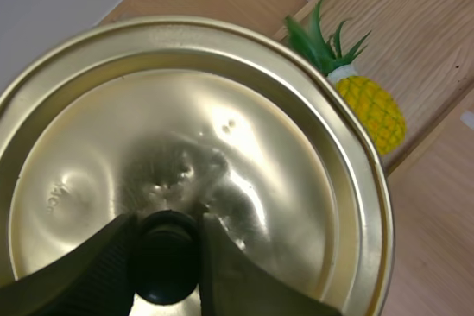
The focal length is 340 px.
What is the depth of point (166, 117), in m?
0.137
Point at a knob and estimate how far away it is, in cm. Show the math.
Pixel: (167, 253)
Endpoints: (164, 211), (164, 305)
Apparent span = 305 - 211 = 94 px
True span ~ 3.2 cm
Distance = focal length * true span / apparent span = 340 * 3.2 / 94 = 11.6 cm
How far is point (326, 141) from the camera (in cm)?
13.1
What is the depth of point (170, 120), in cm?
13.7
